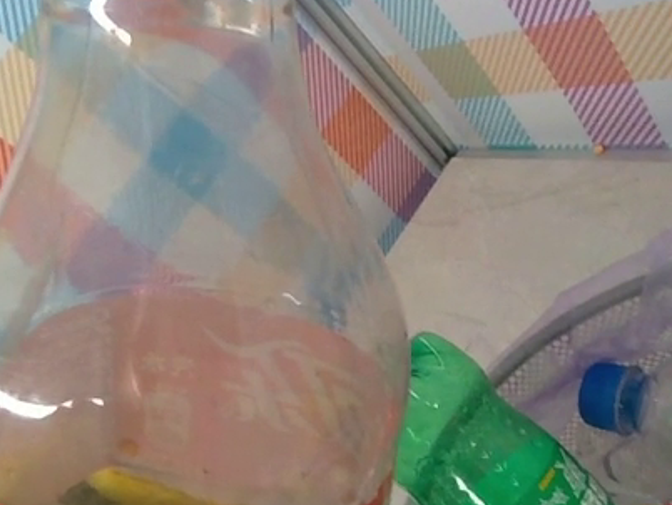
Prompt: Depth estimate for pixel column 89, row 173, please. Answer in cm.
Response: 7.0 cm

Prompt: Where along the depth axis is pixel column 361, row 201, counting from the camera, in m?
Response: 0.957 m

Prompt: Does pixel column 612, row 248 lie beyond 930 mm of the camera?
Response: No

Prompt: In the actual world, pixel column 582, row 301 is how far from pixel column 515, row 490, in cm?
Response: 7.9 cm

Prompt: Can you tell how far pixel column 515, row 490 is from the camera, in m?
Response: 0.249 m

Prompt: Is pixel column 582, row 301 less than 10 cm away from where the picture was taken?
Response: No

